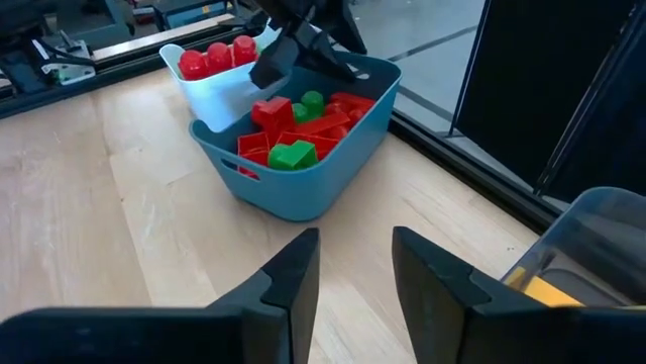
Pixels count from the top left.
<question>which one closer to camera, point <604, 332> or point <459, 41>?</question>
<answer>point <604, 332></answer>
<question>What depth does the camera see point <585, 146> at? Use inches. Just the number.</question>
<answer>45.4</answer>
<question>What distance separates point <585, 146> from point <330, 276>? Use inches. Just the number.</question>
<answer>50.8</answer>
<question>Is point <73, 239> in front of point <330, 276>, as seen from the camera?</question>
<answer>nope</answer>
<question>How far is point <469, 321> from me, looking through this camera? Use inches. Just the number.</question>
<answer>2.3</answer>
<question>How far is point <477, 142> from where the picture was taken? Use inches. Just the number.</question>
<answer>64.9</answer>
<question>Let me check the distance from point <604, 332> to point <73, 239>. Use inches. Just the number.</question>
<answer>15.5</answer>
<question>Report the point-to-point distance between point <459, 41> and point <477, 142>. Use inches. Just the number.</question>
<answer>51.1</answer>
